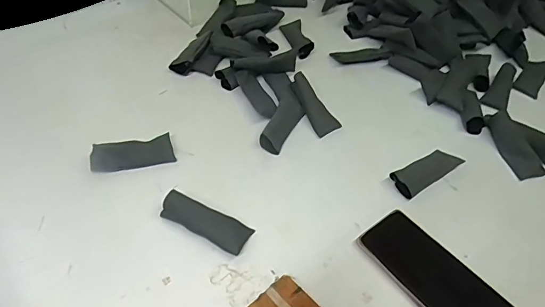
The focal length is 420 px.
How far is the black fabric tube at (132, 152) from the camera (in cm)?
53.8
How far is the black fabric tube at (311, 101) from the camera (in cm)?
62.0
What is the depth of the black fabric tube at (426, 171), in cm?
55.5
